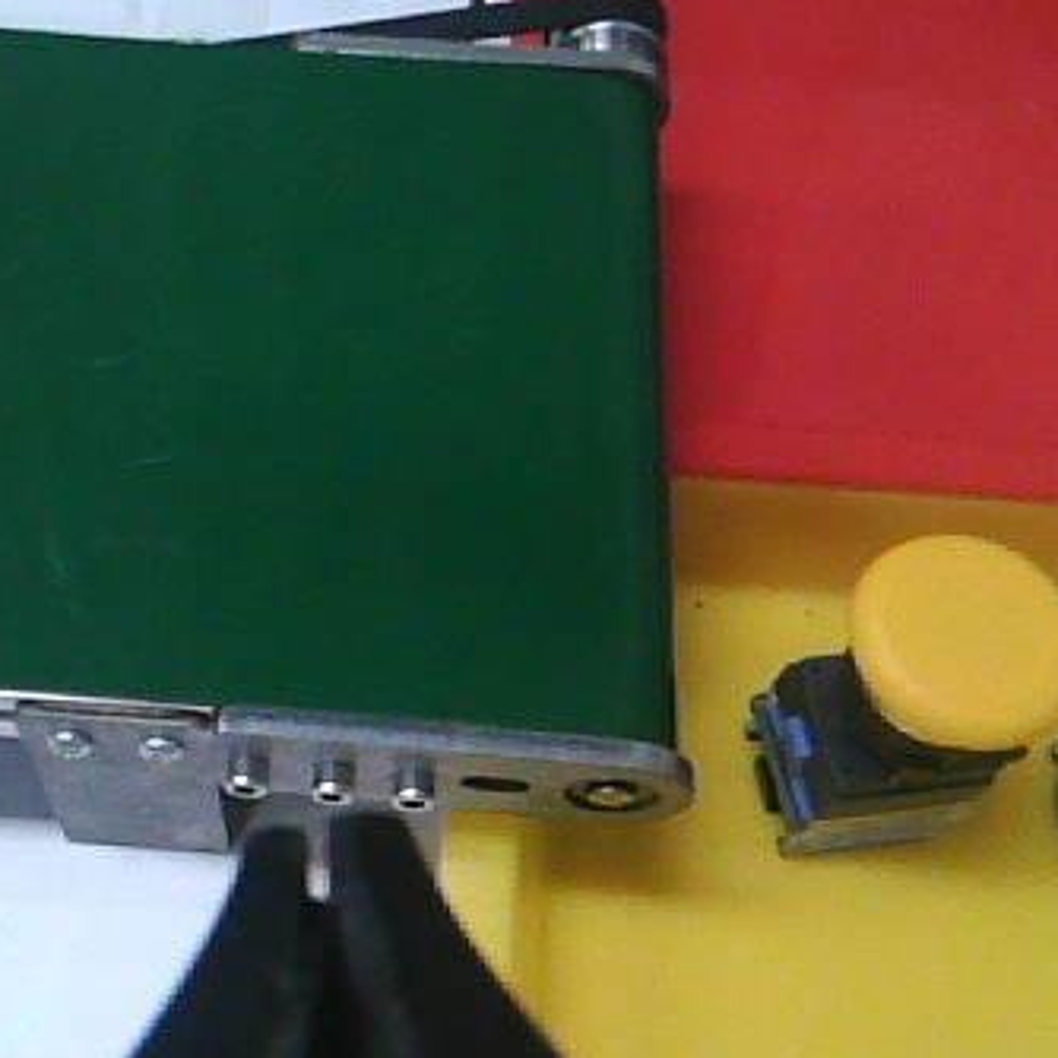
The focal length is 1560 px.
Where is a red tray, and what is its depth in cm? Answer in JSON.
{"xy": [1002, 201], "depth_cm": 40.0}
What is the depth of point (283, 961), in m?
0.090
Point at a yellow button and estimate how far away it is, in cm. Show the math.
Pixel: (967, 644)
Edge pixels: (967, 536), (967, 749)
Size in the image = 749 − 536 = 213 px
Real size ≈ 3.7 cm
Distance from the camera = focal length × real size / size in the image = 1560 × 3.7 / 213 = 27.1 cm
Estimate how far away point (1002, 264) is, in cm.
39.1
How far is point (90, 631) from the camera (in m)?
0.267
